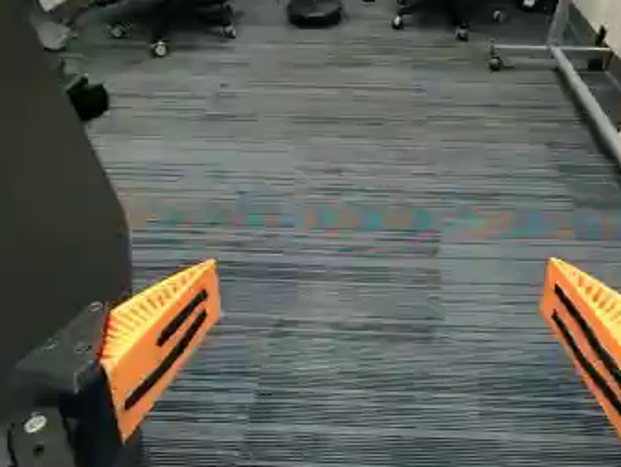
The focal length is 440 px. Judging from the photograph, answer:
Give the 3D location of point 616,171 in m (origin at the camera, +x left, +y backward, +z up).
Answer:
(-1.065, -1.390, 0.210)

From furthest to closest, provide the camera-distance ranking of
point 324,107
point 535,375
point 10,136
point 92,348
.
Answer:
point 324,107, point 535,375, point 10,136, point 92,348

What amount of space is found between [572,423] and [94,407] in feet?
3.471

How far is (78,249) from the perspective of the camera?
93.8cm

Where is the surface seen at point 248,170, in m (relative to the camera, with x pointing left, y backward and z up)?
(0.213, -1.552, 0.227)

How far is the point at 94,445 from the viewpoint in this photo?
131 mm

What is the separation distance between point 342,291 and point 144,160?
35.57 inches

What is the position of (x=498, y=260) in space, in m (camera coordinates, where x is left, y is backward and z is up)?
(-0.532, -1.203, -0.075)

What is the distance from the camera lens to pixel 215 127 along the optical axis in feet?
5.706

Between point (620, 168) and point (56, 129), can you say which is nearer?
point (56, 129)

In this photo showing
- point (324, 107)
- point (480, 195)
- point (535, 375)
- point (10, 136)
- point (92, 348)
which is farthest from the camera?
point (324, 107)

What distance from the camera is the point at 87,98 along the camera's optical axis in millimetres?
1772

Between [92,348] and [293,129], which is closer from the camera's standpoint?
[92,348]

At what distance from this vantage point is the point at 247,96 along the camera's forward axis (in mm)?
1884

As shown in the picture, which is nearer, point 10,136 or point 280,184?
point 10,136

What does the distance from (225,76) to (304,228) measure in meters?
1.046

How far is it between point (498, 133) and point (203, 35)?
1.644 m

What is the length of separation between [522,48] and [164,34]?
6.061ft

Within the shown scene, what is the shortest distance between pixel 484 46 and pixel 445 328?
164.4cm

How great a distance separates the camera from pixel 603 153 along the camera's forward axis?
4.774ft

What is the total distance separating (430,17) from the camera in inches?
92.06

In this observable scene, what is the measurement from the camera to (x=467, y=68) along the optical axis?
192.8 centimetres

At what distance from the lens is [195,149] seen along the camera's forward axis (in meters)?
1.651
